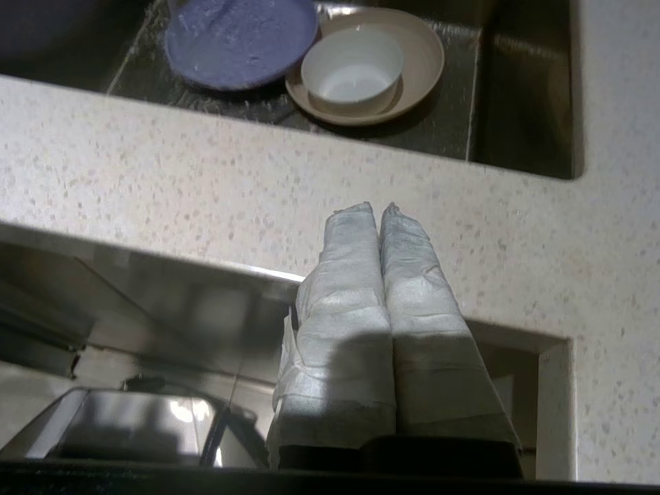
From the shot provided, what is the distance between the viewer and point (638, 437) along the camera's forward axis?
20.0cm

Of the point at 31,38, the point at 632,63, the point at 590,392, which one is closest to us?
the point at 590,392

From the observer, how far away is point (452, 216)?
0.811 ft

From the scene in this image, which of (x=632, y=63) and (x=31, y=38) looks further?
(x=31, y=38)

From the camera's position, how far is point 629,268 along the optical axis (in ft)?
0.771

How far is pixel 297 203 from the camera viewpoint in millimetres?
251

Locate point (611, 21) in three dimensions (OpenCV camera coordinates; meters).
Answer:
(0.206, -0.166, 0.322)

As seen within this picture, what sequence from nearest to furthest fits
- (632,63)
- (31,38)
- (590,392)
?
(590,392)
(632,63)
(31,38)

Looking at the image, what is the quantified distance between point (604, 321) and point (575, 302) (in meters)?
0.016

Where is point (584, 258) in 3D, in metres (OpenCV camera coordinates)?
(0.137, 0.006, 0.237)

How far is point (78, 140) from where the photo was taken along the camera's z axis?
0.264 m

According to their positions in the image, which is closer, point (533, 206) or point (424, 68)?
point (533, 206)

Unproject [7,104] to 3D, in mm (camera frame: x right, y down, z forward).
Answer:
(-197, -87, 272)

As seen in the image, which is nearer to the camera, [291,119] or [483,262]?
[483,262]

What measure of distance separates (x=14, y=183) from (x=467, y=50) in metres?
0.547

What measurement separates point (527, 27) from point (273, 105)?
0.967 ft

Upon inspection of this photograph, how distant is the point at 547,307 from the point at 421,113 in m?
0.376

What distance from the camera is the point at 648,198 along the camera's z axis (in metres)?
0.255

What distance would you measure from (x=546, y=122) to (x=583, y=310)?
0.164 meters

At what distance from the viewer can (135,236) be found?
0.241 meters

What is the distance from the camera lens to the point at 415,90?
538 mm

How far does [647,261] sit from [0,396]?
3.891 feet

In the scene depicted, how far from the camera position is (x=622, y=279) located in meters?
0.232
